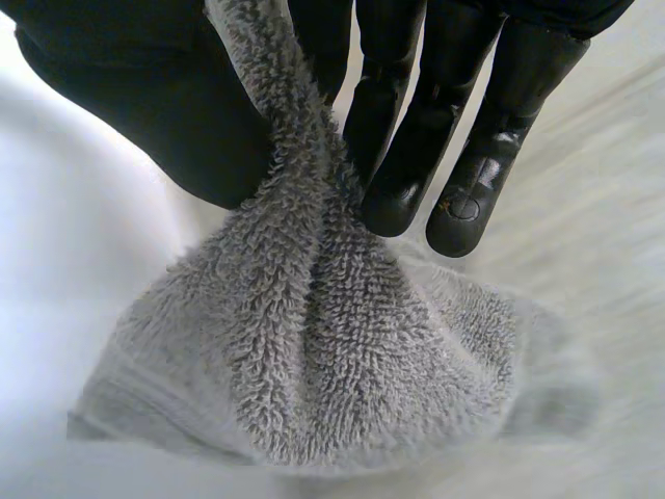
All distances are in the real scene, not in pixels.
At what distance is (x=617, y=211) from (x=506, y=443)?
0.331 meters

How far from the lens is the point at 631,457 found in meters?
0.466

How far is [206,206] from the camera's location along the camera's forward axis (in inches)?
28.56

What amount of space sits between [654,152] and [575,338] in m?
0.267

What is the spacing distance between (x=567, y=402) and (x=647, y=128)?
1.234 feet

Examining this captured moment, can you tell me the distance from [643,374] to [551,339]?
4.05 inches

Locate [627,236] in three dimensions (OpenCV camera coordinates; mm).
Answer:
(382, -12, 519)

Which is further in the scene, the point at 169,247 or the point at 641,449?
the point at 169,247

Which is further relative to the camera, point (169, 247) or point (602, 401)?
point (169, 247)

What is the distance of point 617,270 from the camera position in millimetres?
513

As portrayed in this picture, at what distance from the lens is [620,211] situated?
0.527m

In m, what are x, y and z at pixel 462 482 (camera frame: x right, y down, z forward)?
(0.169, 0.298, 0.511)

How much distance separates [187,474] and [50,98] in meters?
0.548

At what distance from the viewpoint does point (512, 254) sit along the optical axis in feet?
1.824

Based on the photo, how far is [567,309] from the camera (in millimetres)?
520

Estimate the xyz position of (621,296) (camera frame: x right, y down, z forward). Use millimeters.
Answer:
(365, 63, 505)

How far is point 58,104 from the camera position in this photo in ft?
1.961

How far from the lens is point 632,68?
565 millimetres

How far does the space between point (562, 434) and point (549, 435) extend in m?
0.015

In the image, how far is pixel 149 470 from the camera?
17.10 inches
